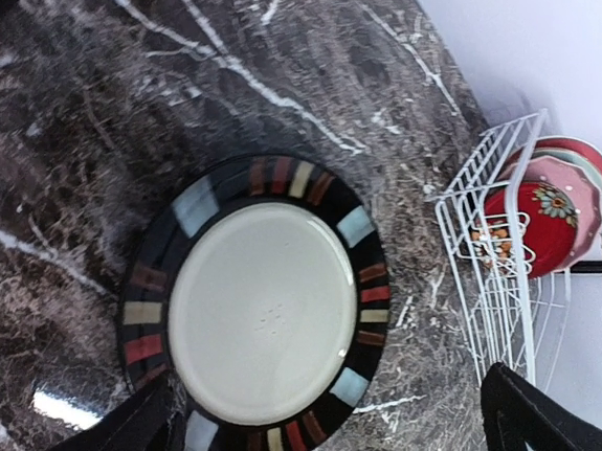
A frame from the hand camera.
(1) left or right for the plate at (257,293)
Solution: left
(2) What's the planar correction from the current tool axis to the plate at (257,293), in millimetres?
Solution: 49 millimetres left; 62 millimetres down
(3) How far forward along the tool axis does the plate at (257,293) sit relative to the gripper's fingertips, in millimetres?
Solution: 122 millimetres
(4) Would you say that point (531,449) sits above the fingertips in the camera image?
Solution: no
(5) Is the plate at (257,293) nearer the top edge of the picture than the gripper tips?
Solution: yes
